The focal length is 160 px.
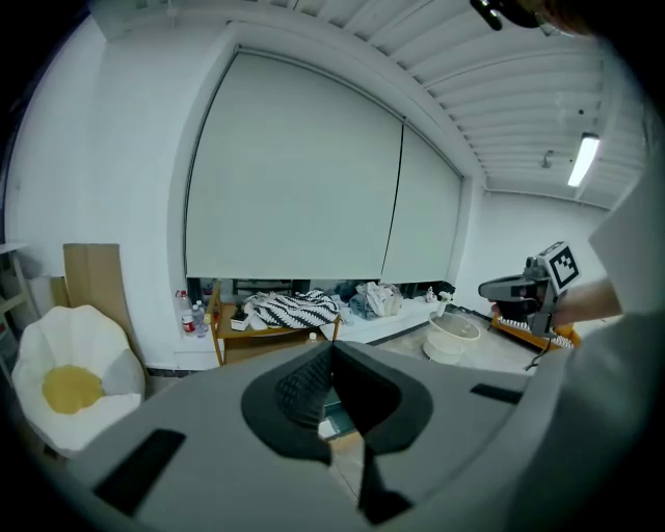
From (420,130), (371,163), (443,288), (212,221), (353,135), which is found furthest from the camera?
(443,288)

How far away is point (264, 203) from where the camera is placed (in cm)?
98.9

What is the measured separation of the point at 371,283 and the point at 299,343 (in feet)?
3.183

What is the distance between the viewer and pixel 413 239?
5.959ft

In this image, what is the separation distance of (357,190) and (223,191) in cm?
104.7

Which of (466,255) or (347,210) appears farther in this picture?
(466,255)

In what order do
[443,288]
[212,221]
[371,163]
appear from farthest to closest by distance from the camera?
[443,288]
[371,163]
[212,221]

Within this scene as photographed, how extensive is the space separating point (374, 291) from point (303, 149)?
1.440 metres

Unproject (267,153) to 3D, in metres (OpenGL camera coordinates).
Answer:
(-0.448, 0.780, -0.901)

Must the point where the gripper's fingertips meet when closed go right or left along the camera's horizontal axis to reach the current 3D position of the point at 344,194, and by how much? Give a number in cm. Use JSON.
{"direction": "right", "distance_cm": 9.1}

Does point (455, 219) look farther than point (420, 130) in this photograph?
Yes

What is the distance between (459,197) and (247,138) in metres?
3.289

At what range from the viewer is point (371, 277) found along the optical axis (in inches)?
63.77

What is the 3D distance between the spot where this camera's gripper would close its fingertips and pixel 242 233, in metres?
1.100

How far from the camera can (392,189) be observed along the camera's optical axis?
1471 millimetres

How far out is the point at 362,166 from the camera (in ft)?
4.101

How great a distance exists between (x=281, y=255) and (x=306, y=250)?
197mm

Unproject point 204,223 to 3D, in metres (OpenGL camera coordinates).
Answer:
(-0.837, 0.276, -0.840)

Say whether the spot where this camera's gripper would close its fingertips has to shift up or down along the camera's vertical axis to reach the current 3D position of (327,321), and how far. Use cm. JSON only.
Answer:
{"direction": "down", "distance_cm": 25.0}

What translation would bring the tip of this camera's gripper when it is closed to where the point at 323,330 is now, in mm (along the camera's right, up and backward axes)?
(-83, -497, -1164)

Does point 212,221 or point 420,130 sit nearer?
point 212,221

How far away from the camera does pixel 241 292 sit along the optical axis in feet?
5.302

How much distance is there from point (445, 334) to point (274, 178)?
2.025m

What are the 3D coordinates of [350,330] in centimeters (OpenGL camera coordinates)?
(16.9, -60.8, -140.3)

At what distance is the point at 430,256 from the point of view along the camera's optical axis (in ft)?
7.006

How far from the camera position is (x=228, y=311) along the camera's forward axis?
0.777m

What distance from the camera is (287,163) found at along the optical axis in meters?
0.980
